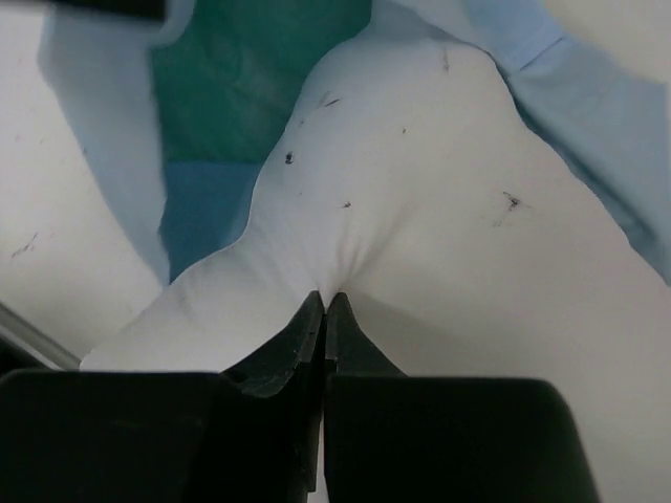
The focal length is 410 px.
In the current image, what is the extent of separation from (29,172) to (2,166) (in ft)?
0.091

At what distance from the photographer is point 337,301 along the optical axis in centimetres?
13.2

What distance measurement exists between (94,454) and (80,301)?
0.436 meters

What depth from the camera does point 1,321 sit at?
16.16 inches

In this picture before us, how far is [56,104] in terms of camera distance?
0.359 m

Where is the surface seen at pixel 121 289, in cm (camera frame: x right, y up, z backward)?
(-21.0, -3.8, -38.4)

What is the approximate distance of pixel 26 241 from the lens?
0.390 metres

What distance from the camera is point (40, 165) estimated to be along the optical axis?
0.373 meters

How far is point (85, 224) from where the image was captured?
37.7 cm

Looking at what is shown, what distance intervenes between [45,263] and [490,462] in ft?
1.539

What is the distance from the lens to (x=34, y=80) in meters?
0.357

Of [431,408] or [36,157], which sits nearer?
[431,408]

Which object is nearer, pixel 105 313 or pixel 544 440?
pixel 544 440

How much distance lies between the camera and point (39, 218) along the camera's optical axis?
0.384m

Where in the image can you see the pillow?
(419, 210)

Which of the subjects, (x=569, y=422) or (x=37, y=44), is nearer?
(x=569, y=422)

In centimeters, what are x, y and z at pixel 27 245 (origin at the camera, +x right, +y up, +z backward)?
(-30.5, 0.3, -39.1)

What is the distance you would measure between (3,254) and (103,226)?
0.377 ft
